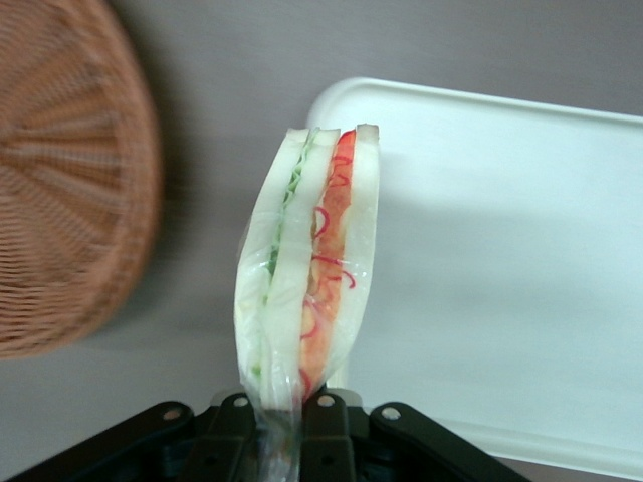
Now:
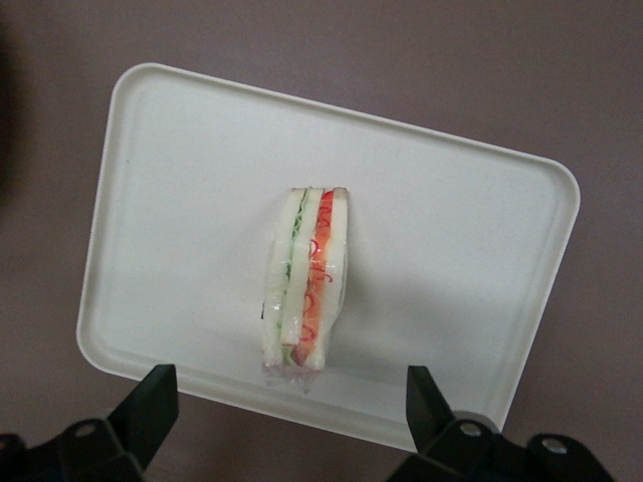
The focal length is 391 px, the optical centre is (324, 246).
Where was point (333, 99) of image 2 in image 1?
[588, 98]
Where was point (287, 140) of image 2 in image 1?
[525, 154]
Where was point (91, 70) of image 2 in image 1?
[272, 89]
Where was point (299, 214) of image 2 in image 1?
moved
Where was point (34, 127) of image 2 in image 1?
[206, 165]
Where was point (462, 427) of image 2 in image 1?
on the gripper
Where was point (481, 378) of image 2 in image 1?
out of view
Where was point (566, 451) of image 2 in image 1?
on the gripper
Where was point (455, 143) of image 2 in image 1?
out of view
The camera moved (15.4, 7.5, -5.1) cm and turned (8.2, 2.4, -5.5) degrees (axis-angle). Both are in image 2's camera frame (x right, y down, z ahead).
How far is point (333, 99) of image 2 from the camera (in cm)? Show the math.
Match in image 1: (588, 98)
Lens distortion: small
With the camera's turn undone = (588, 98) rotated by (-8.2, -2.4, 5.5) degrees = (565, 185)
Disparity in x = 565 - 333 = 232 px
Pixels from centre = 565 - 324 = 241 px
Depth = (focal length * move right - pixels from centre * move ahead) / disparity = (391 * 15.4 - 241 * (-5.1)) / 232 = (6021.4 - (-1229.1)) / 232 = 7250.5 / 232 = 31.3 cm
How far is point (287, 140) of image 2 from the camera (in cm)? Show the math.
Match in image 1: (525, 154)
Lens distortion: small
With the camera's turn undone = (525, 154) rotated by (-8.2, -2.4, 5.5) degrees = (506, 231)
Disparity in x = 506 - 287 = 219 px
Pixels from centre = 506 - 324 = 182 px
Depth = (focal length * move right - pixels from centre * move ahead) / disparity = (391 * 15.4 - 182 * (-5.1)) / 219 = (6021.4 - (-928.2)) / 219 = 6949.6 / 219 = 31.7 cm
